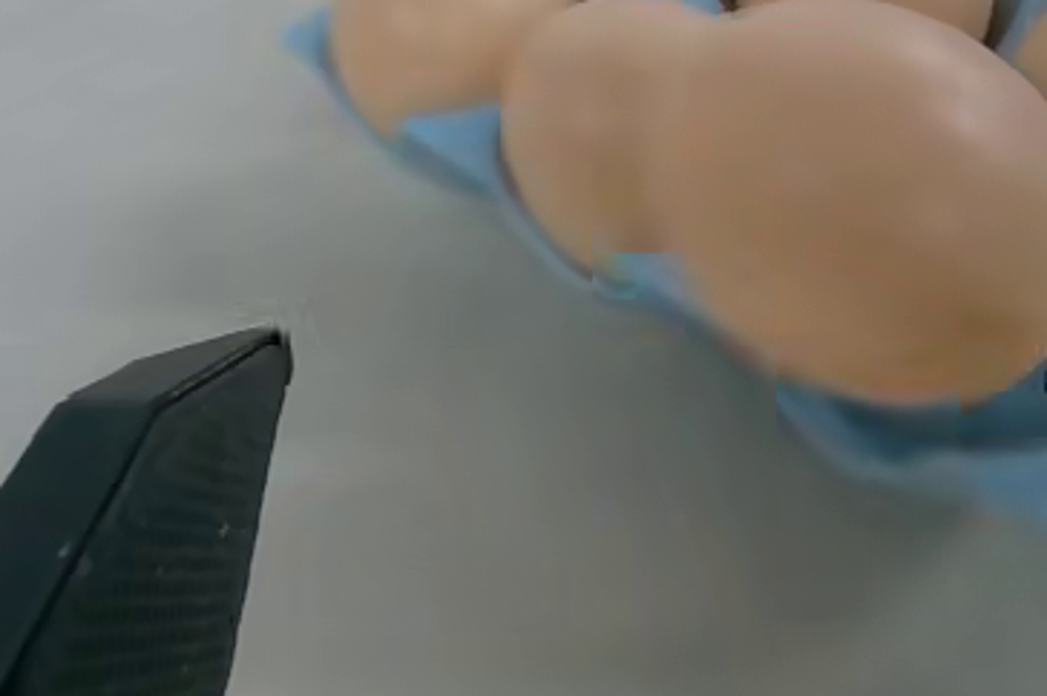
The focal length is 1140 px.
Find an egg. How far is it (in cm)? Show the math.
Pixel: (875, 205)
Endpoints: (792, 376), (961, 36)
Span in the image = sqrt((961 - 792)^2 + (376 - 36)^2) = 380 px
True span: about 3.8 cm
Distance = focal length * true span / span in the image = 1140 * 3.8 / 380 = 11.4 cm
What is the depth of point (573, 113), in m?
0.139
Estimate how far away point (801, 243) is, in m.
0.109
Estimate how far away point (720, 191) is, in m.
0.114
